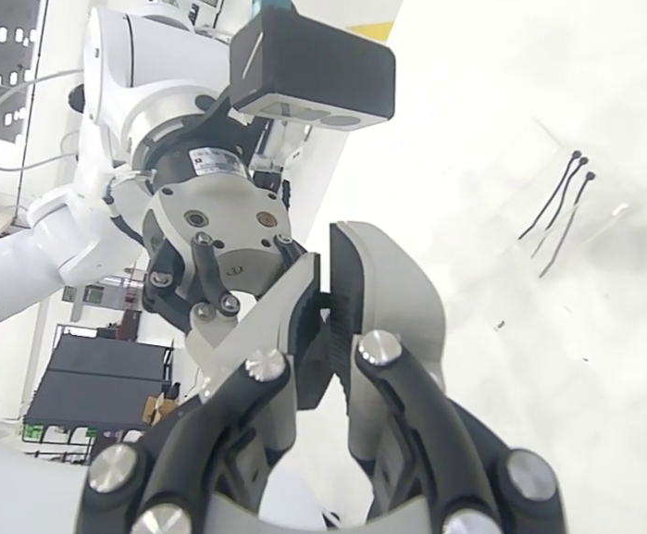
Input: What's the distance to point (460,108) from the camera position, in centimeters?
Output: Approximately 47.5 centimeters.
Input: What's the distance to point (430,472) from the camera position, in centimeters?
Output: Maybe 6.5 centimeters.
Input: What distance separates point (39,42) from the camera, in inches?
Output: The camera is 265.3 inches from point (39,42).
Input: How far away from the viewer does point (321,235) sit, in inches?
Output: Somewhere near 28.7 inches.
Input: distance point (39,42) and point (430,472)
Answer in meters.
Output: Looks like 9.073 meters.
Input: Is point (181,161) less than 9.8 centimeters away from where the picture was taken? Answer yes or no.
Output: No
